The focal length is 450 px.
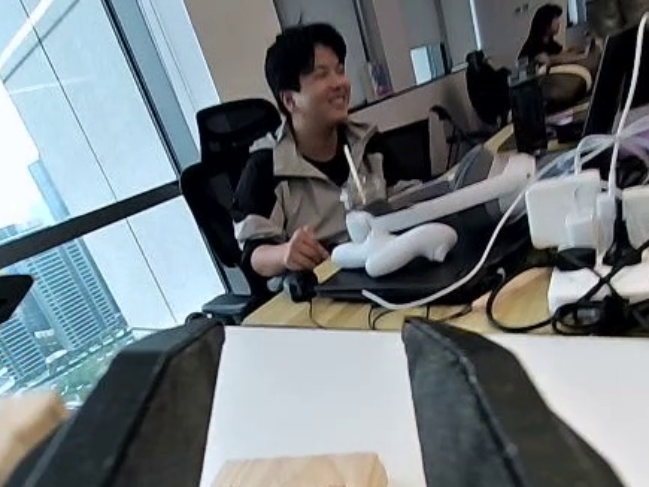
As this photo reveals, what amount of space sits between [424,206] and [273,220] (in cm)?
56.8

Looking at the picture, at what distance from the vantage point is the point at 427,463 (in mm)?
81

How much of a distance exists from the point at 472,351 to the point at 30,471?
0.065 metres

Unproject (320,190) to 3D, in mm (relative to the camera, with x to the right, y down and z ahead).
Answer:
(-12, -137, 1221)

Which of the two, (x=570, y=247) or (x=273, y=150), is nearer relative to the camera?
(x=570, y=247)

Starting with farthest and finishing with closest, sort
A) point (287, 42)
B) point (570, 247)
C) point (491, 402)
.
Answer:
1. point (287, 42)
2. point (570, 247)
3. point (491, 402)

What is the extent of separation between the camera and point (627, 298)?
42.6 centimetres

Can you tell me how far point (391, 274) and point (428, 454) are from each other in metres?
0.599

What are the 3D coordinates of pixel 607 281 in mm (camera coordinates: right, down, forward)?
(273, 38, 445)

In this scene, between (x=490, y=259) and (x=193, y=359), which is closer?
(x=193, y=359)

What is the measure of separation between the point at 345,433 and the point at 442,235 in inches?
13.60

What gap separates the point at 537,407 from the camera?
6.1 centimetres

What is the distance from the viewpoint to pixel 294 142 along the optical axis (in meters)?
1.236

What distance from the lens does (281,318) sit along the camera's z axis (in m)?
0.717

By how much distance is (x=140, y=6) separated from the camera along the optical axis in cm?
171.7

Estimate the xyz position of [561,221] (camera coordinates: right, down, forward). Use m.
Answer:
(0.280, -0.024, 0.553)

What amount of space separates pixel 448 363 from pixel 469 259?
23.01 inches

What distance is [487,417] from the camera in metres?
0.059

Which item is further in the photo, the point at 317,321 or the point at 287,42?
the point at 287,42

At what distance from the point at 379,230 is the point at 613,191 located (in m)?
0.313

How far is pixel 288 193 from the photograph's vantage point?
1.213 meters

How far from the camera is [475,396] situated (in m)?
0.063

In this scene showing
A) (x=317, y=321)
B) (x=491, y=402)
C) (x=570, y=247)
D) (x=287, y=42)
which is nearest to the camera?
(x=491, y=402)
